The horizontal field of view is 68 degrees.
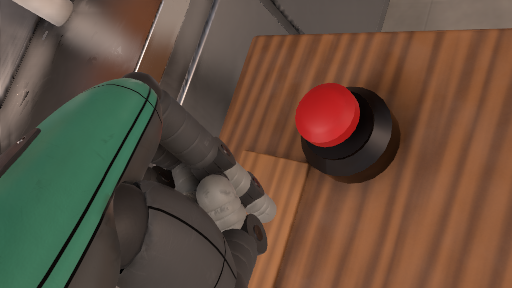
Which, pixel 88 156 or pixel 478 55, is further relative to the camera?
pixel 478 55

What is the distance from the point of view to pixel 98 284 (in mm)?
79

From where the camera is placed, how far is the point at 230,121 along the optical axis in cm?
58.1

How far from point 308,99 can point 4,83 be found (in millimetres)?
686

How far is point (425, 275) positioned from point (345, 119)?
6.74 inches

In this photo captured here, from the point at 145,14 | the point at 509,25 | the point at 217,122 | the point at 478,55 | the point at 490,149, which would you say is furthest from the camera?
the point at 509,25

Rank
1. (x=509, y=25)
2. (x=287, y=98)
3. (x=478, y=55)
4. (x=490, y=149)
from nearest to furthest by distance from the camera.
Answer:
(x=490, y=149) < (x=478, y=55) < (x=287, y=98) < (x=509, y=25)

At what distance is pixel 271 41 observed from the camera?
0.586 m

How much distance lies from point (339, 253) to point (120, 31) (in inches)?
18.53

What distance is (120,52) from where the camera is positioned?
0.590 m

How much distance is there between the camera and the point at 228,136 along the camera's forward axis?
574mm

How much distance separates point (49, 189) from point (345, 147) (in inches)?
13.72

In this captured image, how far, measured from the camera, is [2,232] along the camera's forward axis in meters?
0.072

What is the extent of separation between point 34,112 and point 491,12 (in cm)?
136.1

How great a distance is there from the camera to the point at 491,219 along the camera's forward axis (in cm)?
35.7

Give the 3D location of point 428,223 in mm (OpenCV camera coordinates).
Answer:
(174, 80, 385)

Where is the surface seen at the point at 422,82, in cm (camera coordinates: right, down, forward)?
(18.9, -7.0, 43.4)

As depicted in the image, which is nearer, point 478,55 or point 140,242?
point 140,242

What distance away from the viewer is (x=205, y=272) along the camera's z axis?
105mm

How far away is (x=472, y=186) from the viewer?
374 millimetres

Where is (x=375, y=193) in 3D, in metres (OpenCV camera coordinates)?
(0.133, 0.055, 0.424)

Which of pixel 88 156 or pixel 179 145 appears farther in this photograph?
pixel 179 145

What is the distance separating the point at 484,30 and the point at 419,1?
1.138 metres
